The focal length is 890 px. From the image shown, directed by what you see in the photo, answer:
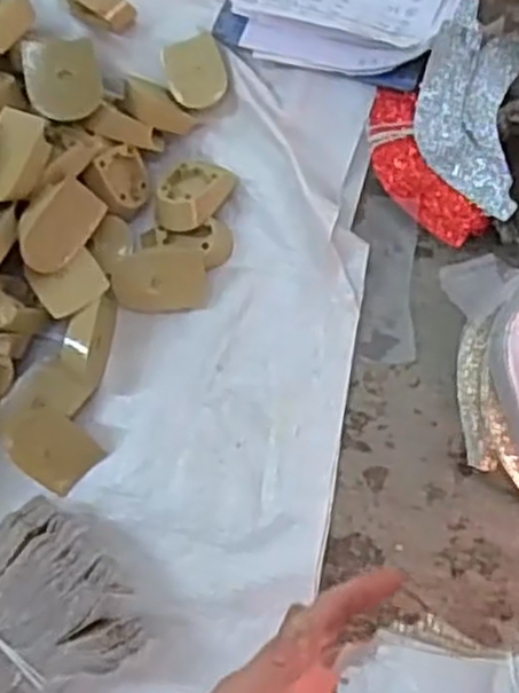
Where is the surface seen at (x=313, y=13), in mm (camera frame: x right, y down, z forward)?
(36, -224, 591)

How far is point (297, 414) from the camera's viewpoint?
0.557 meters

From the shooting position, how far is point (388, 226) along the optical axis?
58.9 cm

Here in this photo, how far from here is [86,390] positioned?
1.848 feet

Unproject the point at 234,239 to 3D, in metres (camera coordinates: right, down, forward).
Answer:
(-0.016, -0.070, 0.589)

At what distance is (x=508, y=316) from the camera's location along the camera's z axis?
48.8 cm

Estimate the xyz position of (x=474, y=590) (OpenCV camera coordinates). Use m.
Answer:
(0.128, 0.145, 0.523)

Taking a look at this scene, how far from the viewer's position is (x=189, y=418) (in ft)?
1.835

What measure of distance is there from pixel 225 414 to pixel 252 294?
0.080m

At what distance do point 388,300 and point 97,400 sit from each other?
195 millimetres

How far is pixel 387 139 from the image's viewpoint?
58.2 cm

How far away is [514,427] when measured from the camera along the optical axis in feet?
1.590

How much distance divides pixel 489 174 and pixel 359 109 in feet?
0.352

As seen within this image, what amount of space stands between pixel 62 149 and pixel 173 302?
11.5 centimetres

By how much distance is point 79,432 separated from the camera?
556mm

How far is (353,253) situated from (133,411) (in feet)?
0.562

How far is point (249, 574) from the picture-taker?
0.531 meters

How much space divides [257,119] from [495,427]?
26.4 cm
